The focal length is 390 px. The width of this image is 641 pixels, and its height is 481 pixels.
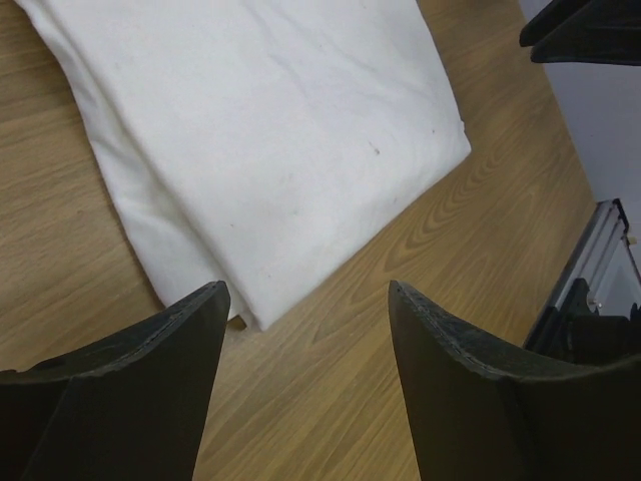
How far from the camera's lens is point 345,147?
268mm

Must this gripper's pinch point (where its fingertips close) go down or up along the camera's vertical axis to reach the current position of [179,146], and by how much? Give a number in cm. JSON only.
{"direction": "up", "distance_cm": 6.8}

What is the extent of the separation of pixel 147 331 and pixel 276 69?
0.680 ft

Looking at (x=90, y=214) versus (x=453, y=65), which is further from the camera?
(x=453, y=65)

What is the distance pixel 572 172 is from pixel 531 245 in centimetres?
20.5

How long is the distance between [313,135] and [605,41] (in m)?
0.220

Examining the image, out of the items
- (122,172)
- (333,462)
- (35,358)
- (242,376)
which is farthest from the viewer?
(333,462)

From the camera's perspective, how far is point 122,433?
0.073 metres

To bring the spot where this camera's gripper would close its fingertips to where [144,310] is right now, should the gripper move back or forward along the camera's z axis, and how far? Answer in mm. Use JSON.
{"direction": "forward", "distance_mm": 61}

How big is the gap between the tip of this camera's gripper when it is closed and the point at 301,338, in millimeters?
126

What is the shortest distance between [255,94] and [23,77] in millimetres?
117

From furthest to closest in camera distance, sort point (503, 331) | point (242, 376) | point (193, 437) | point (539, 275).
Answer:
point (539, 275)
point (503, 331)
point (242, 376)
point (193, 437)

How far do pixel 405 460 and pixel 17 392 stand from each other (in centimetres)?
31.6

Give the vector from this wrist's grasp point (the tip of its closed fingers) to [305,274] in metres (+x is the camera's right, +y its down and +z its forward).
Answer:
(-0.005, 0.001, 0.094)

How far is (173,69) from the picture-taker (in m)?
0.209

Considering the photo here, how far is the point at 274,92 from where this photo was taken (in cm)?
24.7

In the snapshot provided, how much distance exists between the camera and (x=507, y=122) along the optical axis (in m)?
0.496

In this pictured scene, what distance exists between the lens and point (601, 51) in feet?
0.922

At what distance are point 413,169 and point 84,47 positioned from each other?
0.735 feet

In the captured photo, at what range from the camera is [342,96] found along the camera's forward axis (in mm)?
280

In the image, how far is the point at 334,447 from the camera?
0.269m

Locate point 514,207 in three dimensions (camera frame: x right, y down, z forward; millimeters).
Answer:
(232, -46, 473)

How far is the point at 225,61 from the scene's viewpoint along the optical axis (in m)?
0.230

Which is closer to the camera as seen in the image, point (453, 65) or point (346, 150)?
point (346, 150)

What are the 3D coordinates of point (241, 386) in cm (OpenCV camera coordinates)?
(-4.9, 8.5, 23.6)

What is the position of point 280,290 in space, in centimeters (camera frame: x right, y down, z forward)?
(-2.5, 2.6, 23.1)

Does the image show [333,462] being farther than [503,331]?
No
